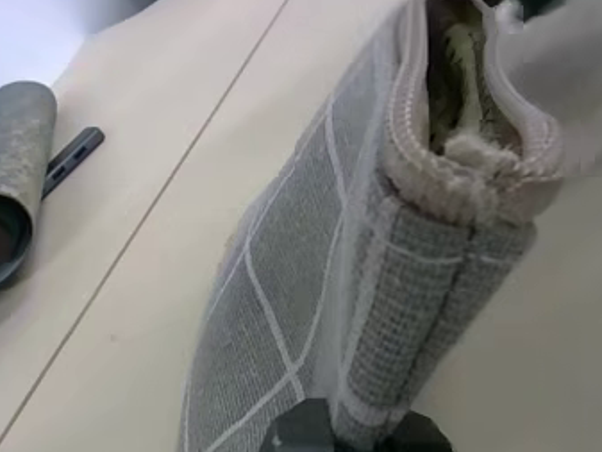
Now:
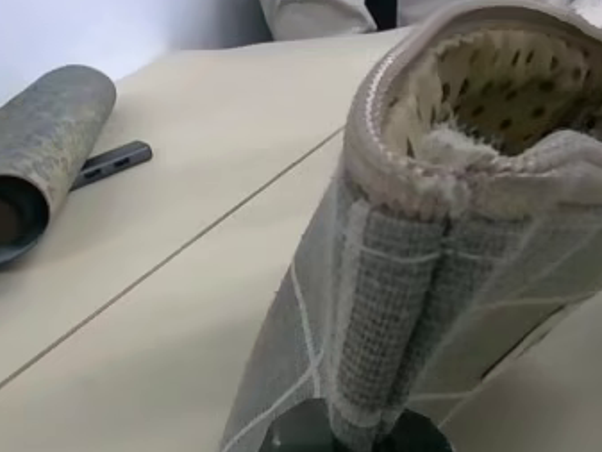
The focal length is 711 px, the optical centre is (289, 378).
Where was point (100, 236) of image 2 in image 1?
[83, 222]
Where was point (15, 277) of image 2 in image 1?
[21, 288]
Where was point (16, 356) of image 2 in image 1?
[48, 346]
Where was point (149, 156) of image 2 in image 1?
[101, 138]
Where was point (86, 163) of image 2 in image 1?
[50, 165]
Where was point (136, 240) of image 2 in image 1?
[114, 211]
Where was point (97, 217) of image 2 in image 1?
[75, 207]
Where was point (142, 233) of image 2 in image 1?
[117, 203]
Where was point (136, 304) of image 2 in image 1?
[132, 263]
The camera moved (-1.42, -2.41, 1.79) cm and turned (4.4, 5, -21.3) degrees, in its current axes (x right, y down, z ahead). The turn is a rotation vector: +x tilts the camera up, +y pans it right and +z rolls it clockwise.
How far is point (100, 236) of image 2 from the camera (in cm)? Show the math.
Same point in image 1: (83, 222)
Lens distortion: small
Without the rotation = (83, 222) rotated by (-4.4, -5, 21.3) degrees = (82, 198)
Parallax in y = 198 - 236 = -38 px
Pixels from centre = 198 - 378 = -180 px
Depth = (focal length · move down - pixels from centre · move ahead) / parallax = (711 · (-2.41) - (-180) · 1.79) / (-38) = (-1713.51 - (-322.2)) / (-38) = -1391.31 / (-38) = 36.6 cm
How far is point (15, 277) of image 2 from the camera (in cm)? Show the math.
Same point in image 1: (21, 288)
Lens distortion: small
Without the rotation = (21, 288) rotated by (-4.4, -5, 21.3) degrees = (-4, 235)
Parallax in y = 235 - 277 = -42 px
Pixels from centre = 235 - 378 = -143 px
Depth = (focal length · move down - pixels from centre · move ahead) / parallax = (711 · (-2.41) - (-143) · 1.79) / (-42) = (-1713.51 - (-255.97)) / (-42) = -1457.54 / (-42) = 34.7 cm
